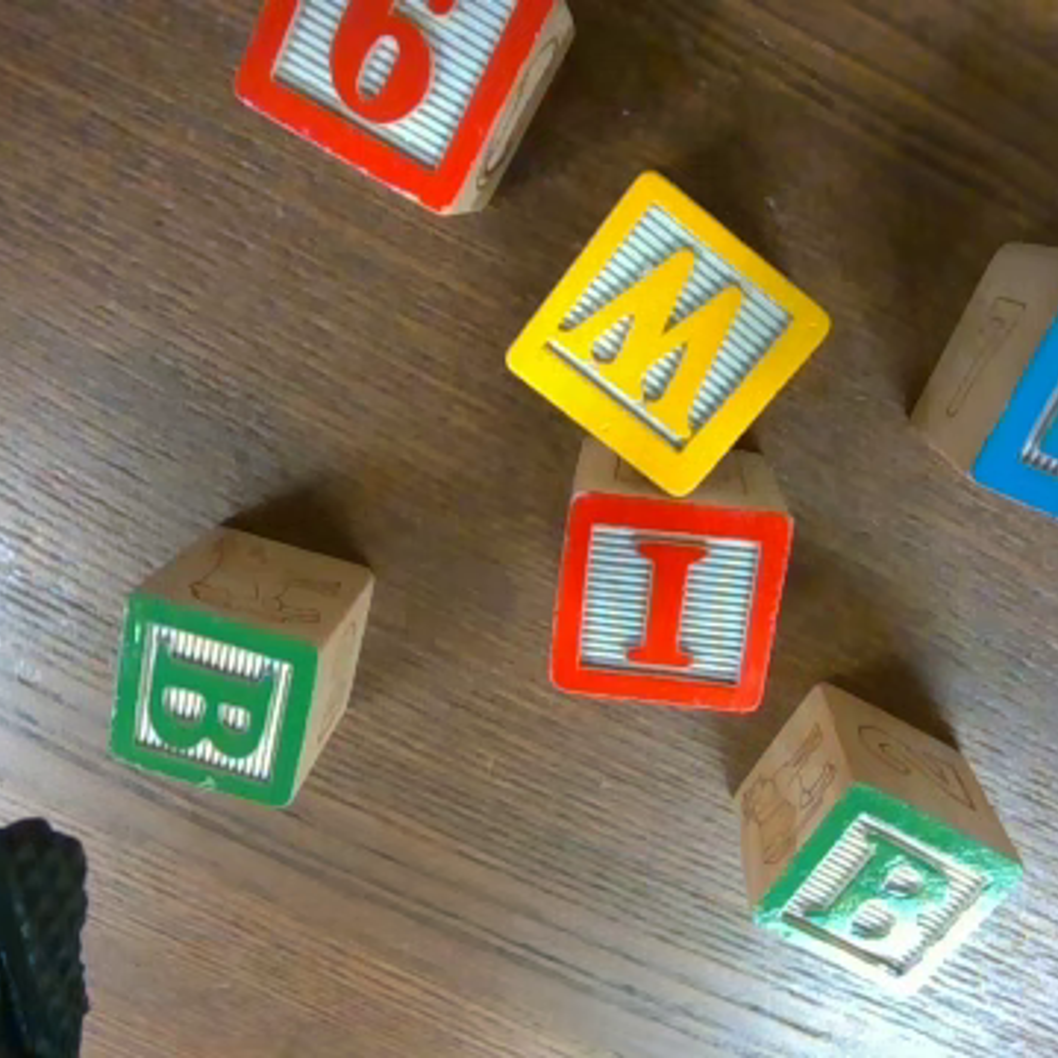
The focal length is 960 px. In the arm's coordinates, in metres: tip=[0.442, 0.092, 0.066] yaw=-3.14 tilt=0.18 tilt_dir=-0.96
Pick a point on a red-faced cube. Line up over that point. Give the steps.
Red-faced cube: at (674, 574)
Spot straight below the gripper: (578, 678)
Offset right in the picture: about 0.013 m
Offset up in the picture: about 0.016 m
Picture right, in the arm's axes = (cos(yaw), sin(yaw)) = (cos(-3.14), sin(-3.14)) = (-1.000, -0.002)
Picture up, in the arm's axes = (-sin(yaw), cos(yaw)) = (0.002, -1.000)
Move = offset right * picture right + offset up * picture up = 0.013 * (-1.000, -0.002) + 0.016 * (0.002, -1.000) = (-0.013, -0.016) m
New position = tip + move = (0.442, 0.092) + (-0.013, -0.016) = (0.429, 0.076) m
Length of the move = sqrt((-0.013)^2 + (-0.016)^2) = 0.021 m
Lined up to begin with (within 0.02 m)? 0.021 >= 0.02, so no
